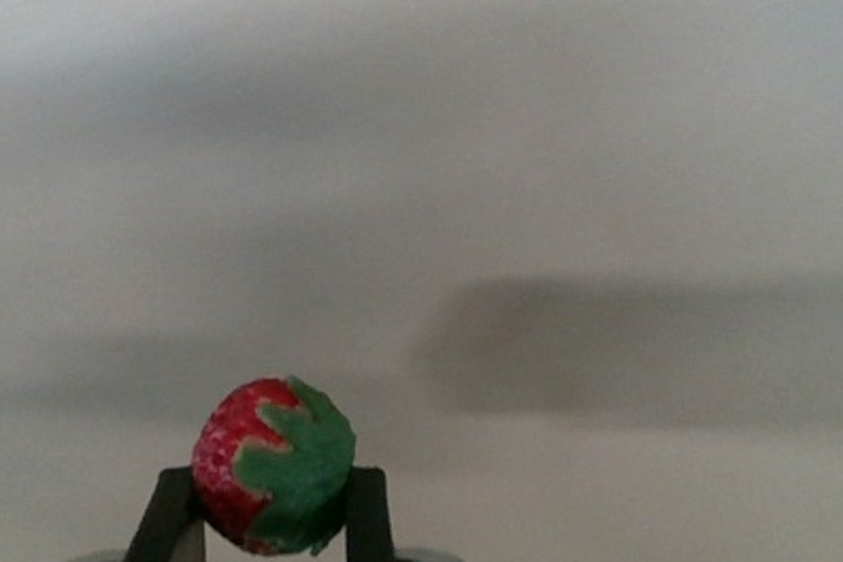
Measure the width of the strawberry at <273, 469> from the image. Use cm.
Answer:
About 2.7 centimeters.
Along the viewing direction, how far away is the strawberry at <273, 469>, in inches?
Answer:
Looks like 5.4 inches.
